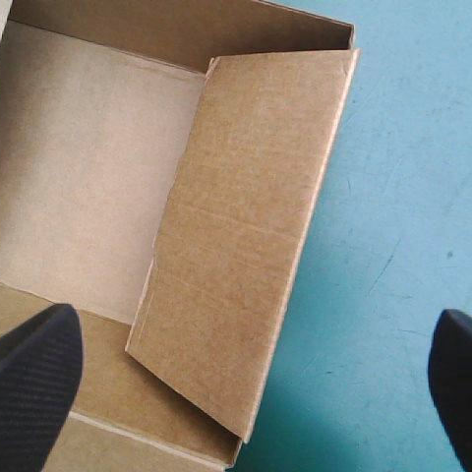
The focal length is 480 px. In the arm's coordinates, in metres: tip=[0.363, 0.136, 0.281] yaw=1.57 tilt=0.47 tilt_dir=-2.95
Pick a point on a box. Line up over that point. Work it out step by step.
Box: at (150, 156)
Where the gripper would land: (272, 309)
Gap right in the picture ≈ -0.090 m
Gap up in the picture ≈ 0.089 m
Picture right, in the arm's axes = (cos(yaw), sin(yaw)) = (cos(1.57), sin(1.57)) = (0.001, 1.000)
Picture up, in the arm's axes = (-sin(yaw), cos(yaw)) = (-1.000, 0.001)
Move = gap right × picture right + gap up × picture up = -0.090 × (0.001, 1.000) + 0.089 × (-1.000, 0.001) = (-0.089, -0.090) m
New position = tip + move = (0.363, 0.136) + (-0.089, -0.090) = (0.274, 0.046) m
Length of the move = √((-0.089)² + (-0.090)²) = 0.127 m
Already lined up (within 0.02 m)? 0.127 ≥ 0.02, so no
